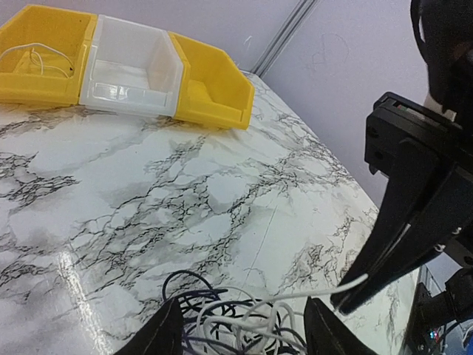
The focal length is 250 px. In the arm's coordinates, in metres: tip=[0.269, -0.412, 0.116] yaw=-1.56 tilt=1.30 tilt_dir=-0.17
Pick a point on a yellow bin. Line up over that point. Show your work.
Yellow bin: at (63, 29)
Where the gripper would land: (170, 342)
Gap right in the image ≈ -0.278 m
Gap up in the image ≈ 0.319 m
Image right, in the arm's axes = (cos(yaw), sin(yaw)) = (cos(-1.56), sin(-1.56)) = (0.011, -1.000)
Image up, in the arm's axes = (-sin(yaw), cos(yaw)) = (1.000, 0.011)
Move = gap right × image right + gap up × image up = -0.278 × (0.011, -1.000) + 0.319 × (1.000, 0.011) = (0.316, 0.282) m
New position = tip + move = (0.269, -0.412) + (0.316, 0.282) = (0.585, -0.130) m
Length of the move = √(0.316² + 0.282²) = 0.424 m
Lined up before the move (within 0.02 m)? 0.424 ≥ 0.02, so no
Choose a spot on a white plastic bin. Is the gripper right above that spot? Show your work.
White plastic bin: at (134, 69)
Where the gripper would land: (170, 342)
Gap right in the image ≈ -0.149 m
Gap up in the image ≈ 0.369 m
Image right, in the arm's axes = (cos(yaw), sin(yaw)) = (cos(-1.56), sin(-1.56)) = (0.011, -1.000)
Image up, in the arm's axes = (-sin(yaw), cos(yaw)) = (1.000, 0.011)
Move = gap right × image right + gap up × image up = -0.149 × (0.011, -1.000) + 0.369 × (1.000, 0.011) = (0.367, 0.153) m
New position = tip + move = (0.269, -0.412) + (0.367, 0.153) = (0.636, -0.259) m
Length of the move = √(0.367² + 0.153²) = 0.398 m
Lined up (within 0.02 m)? 0.398 ≥ 0.02, so no
